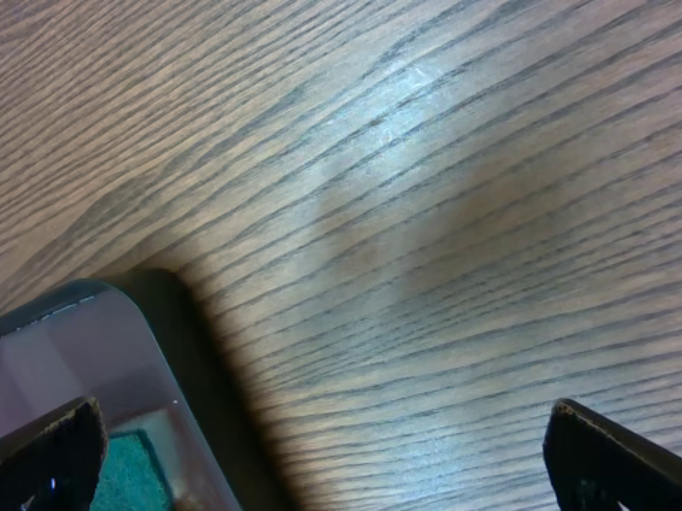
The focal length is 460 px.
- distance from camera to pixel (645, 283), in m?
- About 0.176 m.
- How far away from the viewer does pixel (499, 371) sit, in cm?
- About 19.5 cm.
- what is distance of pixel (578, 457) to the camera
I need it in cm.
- About 8.5 cm.
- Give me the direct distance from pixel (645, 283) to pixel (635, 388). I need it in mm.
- About 43 mm.
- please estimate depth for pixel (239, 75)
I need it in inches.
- About 7.4 in.
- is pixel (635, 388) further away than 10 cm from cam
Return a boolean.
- True
